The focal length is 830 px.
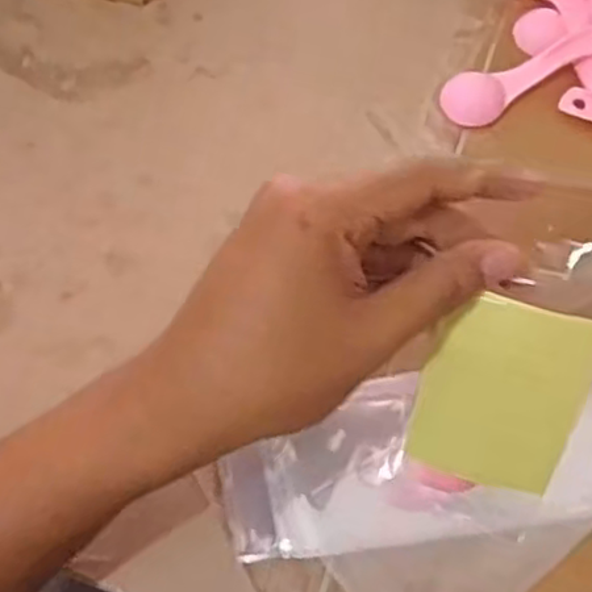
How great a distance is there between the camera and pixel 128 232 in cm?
45.7

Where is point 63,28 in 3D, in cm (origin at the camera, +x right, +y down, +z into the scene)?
(-15.3, -17.6, 52.4)

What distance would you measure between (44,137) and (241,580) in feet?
0.893

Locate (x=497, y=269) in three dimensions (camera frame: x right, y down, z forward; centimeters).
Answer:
(7.3, -1.0, 30.6)

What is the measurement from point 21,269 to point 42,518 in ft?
0.597

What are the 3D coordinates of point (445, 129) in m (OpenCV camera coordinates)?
(0.087, -0.098, 0.486)

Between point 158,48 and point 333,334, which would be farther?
point 158,48

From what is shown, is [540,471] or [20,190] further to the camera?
[20,190]

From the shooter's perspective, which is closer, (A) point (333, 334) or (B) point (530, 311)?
(A) point (333, 334)

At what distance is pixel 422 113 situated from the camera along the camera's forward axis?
1.612 feet

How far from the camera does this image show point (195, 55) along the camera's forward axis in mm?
510

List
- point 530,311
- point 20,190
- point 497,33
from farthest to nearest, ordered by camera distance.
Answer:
point 497,33
point 20,190
point 530,311

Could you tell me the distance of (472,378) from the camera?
333 millimetres

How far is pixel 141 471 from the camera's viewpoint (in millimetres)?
295

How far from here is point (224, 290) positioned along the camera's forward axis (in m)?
0.286

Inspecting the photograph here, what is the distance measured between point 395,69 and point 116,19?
18.5 centimetres

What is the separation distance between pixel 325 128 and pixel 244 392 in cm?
24.7

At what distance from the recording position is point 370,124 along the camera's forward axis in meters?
0.489

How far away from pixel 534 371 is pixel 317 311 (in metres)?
0.100

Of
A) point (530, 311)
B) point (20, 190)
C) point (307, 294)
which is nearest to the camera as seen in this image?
point (307, 294)

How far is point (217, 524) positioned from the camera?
1.281ft

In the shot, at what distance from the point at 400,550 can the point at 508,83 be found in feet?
0.898

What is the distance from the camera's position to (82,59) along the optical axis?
0.508 meters
